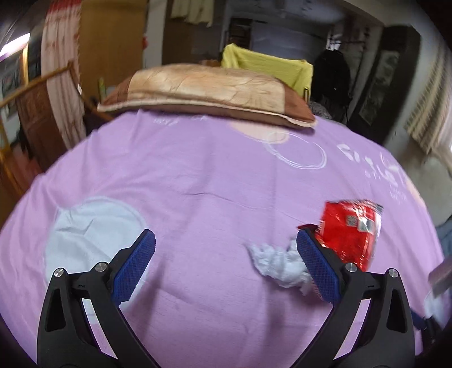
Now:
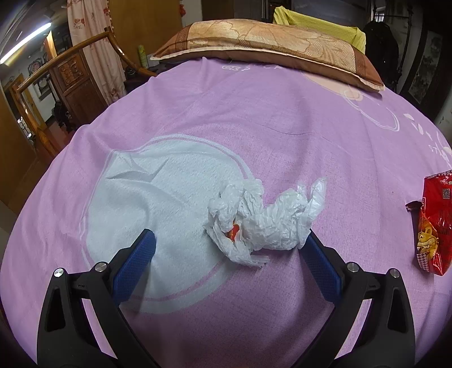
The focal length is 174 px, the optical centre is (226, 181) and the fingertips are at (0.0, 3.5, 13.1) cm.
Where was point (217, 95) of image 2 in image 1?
[139, 156]
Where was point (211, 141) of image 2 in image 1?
[125, 204]
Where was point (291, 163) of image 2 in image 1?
[179, 222]
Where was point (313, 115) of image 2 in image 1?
[212, 174]
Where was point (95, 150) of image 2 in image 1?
[47, 203]
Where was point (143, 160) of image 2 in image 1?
[78, 218]
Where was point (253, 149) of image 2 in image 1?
[153, 210]
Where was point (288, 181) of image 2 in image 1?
[173, 238]
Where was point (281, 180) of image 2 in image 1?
[168, 236]
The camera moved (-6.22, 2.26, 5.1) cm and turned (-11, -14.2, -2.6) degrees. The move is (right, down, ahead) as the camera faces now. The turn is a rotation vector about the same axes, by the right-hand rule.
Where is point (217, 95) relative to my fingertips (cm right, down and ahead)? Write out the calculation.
Same point in image 1: (139, 156)
Lens distortion: too large to triangulate
Depth by eye ≈ 22.3 cm
Right of the camera ≈ -1.3 cm
Down from the camera ≈ -12.0 cm
Offset = (right, down, depth) − fingertips = (-1.3, -12.0, 22.3) − (0.0, 3.5, 13.1) = (-1.3, -15.5, 9.2) cm
Would the fingertips close on that exact spot? no
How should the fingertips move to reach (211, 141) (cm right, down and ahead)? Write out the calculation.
Same point in image 1: (125, 204)
Lens distortion: too large to triangulate
Depth by eye ≈ 16.5 cm
Right of the camera = (x − centre x) × depth / focal length = (211 − 226) × 16.5 / 174 = -1.4 cm
Down from the camera = (y − centre y) × depth / focal length = (141 − 181) × 16.5 / 174 = -3.8 cm
Offset = (right, down, depth) − fingertips = (-1.4, -3.8, 16.5) − (0.0, 3.5, 13.1) = (-1.4, -7.3, 3.4) cm
Would the fingertips close on that exact spot? no
